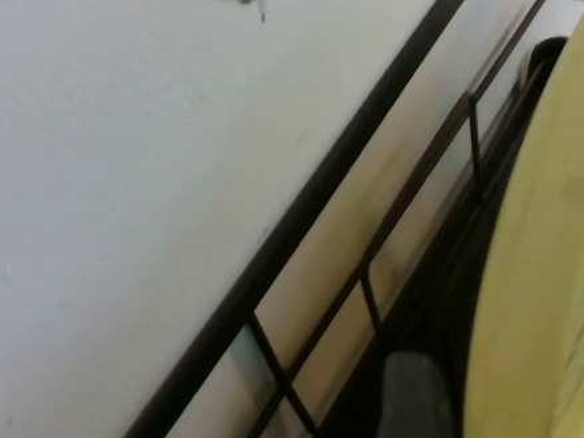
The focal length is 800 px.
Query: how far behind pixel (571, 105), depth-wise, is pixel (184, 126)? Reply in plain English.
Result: Pixel (184, 126) is farther by 3.3cm.
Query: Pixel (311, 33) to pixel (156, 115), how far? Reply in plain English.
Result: 6.4cm or so.
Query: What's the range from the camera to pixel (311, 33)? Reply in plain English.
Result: Somewhere near 23.8cm.
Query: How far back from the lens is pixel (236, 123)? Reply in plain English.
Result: The camera is 22.1cm from pixel (236, 123).
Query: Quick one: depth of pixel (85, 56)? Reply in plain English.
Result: The camera is 17.2cm from pixel (85, 56).
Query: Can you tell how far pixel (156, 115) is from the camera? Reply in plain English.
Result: 19.6cm from the camera.
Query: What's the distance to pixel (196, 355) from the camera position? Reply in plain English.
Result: Pixel (196, 355) sits about 23.5cm away.
